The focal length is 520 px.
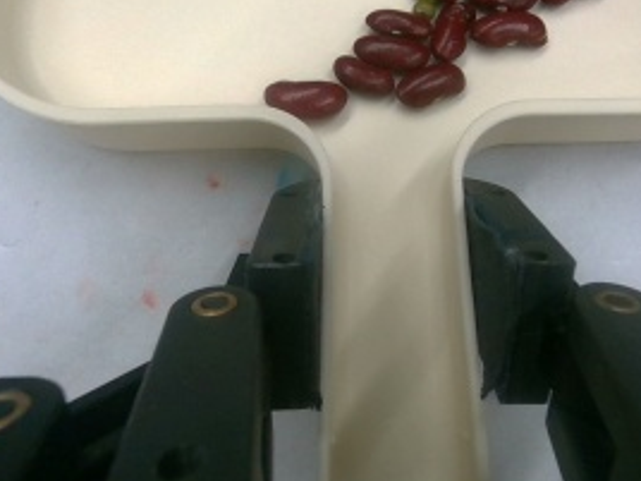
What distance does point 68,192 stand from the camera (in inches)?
4.92

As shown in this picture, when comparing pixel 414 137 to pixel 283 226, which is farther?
pixel 414 137

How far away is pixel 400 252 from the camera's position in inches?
3.98

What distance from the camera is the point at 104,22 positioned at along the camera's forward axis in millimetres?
120

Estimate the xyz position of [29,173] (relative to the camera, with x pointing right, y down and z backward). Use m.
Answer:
(-0.068, -0.016, -0.127)

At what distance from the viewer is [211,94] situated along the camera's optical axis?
0.114m

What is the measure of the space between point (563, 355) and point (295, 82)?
2.87 inches

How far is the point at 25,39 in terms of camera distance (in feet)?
0.386

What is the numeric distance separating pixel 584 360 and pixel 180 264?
0.086 m

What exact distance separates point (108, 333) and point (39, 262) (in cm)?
2.4

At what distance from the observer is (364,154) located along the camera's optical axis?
4.24 inches

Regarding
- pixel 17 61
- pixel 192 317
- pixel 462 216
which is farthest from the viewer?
pixel 17 61

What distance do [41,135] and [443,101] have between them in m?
0.095

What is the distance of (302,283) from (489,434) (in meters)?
0.051

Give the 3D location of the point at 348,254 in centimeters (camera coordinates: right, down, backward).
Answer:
(0.6, 0.3, -10.2)

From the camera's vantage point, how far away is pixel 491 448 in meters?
0.093

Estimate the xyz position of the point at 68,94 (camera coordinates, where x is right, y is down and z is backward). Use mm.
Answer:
(-53, -31, -116)

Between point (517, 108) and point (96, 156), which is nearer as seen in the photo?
point (517, 108)

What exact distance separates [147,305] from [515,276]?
8.1cm

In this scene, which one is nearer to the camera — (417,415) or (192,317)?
(192,317)

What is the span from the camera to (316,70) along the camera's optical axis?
113 mm

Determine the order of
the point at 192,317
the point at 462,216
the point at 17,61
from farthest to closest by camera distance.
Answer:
the point at 17,61 → the point at 462,216 → the point at 192,317

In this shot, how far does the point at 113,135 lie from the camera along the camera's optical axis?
0.101m
